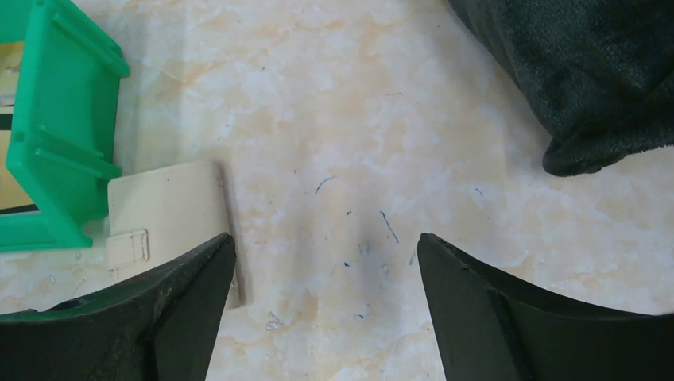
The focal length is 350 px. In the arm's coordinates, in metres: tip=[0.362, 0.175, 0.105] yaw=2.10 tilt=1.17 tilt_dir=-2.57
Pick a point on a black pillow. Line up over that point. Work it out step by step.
Black pillow: at (589, 79)
Going straight down, the gripper lands at: (344, 260)
Offset right in the picture ≈ 0.136 m
Offset up in the picture ≈ 0.085 m
Picture right, in the arm's axes = (cos(yaw), sin(yaw)) = (cos(2.10), sin(2.10)) = (-0.505, 0.863)
Picture up, in the arm's axes = (-sin(yaw), cos(yaw)) = (-0.863, -0.505)
Move = offset right × picture right + offset up × picture up = 0.136 × (-0.505, 0.863) + 0.085 × (-0.863, -0.505) = (-0.142, 0.074) m
Goal = tip + move = (0.362, 0.175) + (-0.142, 0.074) = (0.220, 0.249) m
Distance to move = √((-0.142)² + 0.074²) = 0.160 m
Already lined up (within 0.02 m)? 0.160 ≥ 0.02, so no
